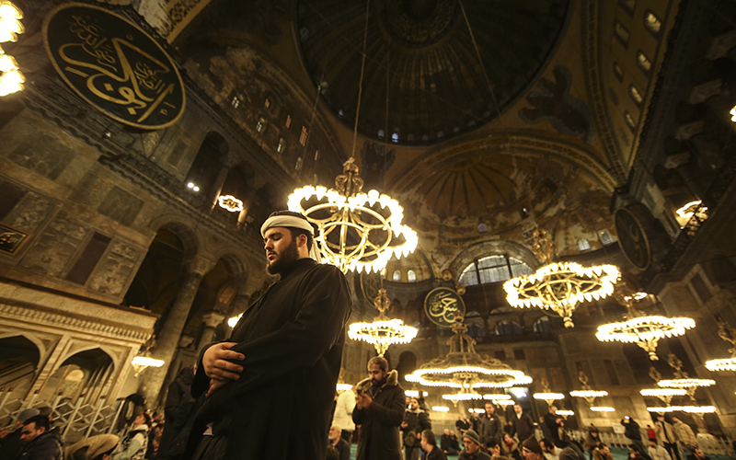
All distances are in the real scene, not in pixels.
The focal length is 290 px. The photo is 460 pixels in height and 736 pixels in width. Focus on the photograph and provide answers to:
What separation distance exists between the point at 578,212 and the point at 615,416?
29.6 feet

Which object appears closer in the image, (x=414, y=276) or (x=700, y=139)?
(x=700, y=139)

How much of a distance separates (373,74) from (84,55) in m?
12.0

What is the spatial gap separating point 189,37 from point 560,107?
1400 centimetres

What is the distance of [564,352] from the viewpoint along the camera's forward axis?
45.8ft

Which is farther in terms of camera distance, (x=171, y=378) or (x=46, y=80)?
(x=171, y=378)

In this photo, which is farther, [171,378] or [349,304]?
[171,378]

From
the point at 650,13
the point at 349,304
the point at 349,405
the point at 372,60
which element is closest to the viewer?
the point at 349,304

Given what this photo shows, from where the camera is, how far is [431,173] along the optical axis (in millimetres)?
17047

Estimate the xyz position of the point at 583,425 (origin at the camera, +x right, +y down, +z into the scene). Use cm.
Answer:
(939, 851, 1252)

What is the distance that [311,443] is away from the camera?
36.6 inches

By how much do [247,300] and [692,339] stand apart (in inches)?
530

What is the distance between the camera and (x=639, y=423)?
11.6 m

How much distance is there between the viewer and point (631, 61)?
320 inches

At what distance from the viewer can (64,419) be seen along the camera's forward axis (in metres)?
4.95

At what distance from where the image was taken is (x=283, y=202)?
10.9 m

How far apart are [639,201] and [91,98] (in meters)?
15.8

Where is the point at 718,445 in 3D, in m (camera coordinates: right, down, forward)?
(10.70, 6.59, 8.79)

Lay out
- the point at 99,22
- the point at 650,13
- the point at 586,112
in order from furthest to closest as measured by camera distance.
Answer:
the point at 586,112
the point at 650,13
the point at 99,22

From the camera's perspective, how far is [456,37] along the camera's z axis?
1406 centimetres

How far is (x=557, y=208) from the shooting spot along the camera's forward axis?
14.7 m

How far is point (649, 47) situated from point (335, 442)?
11.1m

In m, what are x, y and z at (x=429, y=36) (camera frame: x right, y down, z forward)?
(3.08, -9.75, 14.48)
